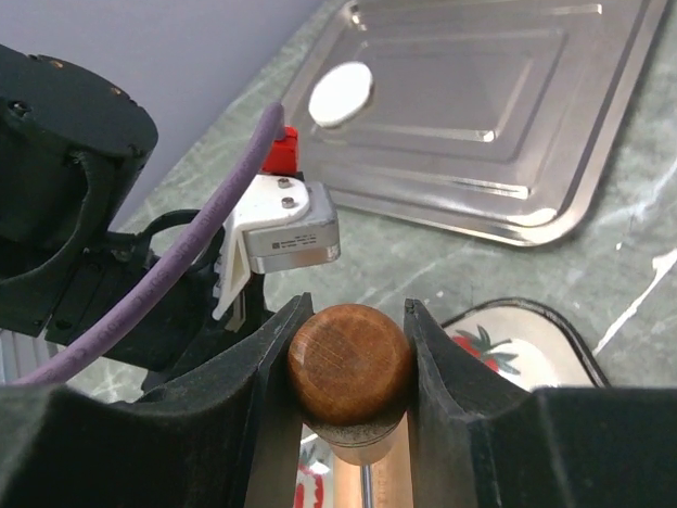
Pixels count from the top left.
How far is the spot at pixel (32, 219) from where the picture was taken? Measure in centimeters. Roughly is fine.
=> Approximately 19 cm
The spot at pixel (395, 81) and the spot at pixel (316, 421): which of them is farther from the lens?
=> The spot at pixel (395, 81)
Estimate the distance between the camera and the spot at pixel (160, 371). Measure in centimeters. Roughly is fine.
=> Approximately 25 cm
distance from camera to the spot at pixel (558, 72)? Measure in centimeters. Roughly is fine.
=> Approximately 35 cm
